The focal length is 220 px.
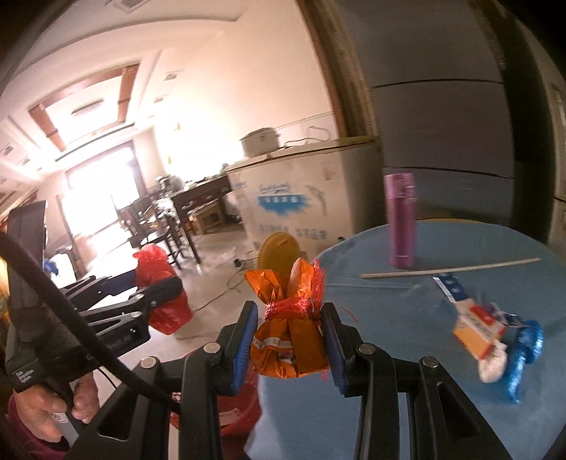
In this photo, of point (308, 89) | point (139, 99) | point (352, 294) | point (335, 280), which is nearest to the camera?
point (352, 294)

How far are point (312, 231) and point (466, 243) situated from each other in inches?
38.29

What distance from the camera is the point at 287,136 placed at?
190.1 cm

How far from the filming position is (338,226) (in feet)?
3.97

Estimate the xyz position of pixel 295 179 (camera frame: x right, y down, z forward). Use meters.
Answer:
(0.052, -0.419, 1.260)

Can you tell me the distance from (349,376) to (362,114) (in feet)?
5.86

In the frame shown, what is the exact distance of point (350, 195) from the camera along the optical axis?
3.550 feet

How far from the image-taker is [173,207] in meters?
2.04

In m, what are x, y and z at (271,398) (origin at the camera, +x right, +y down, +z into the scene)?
(-0.023, 0.229, 0.279)

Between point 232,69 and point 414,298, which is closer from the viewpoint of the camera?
point 414,298

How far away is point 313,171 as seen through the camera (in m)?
1.14

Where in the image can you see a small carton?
(478, 329)

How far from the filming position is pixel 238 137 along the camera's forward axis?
7.790ft

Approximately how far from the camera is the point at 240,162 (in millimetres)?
1521

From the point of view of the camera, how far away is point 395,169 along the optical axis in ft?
2.54

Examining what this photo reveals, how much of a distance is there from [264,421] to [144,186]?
586.8 cm

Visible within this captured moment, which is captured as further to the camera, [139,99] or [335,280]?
[139,99]

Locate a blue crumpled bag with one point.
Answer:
(524,350)

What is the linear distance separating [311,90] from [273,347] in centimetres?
198.4

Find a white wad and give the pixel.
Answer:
(492, 368)
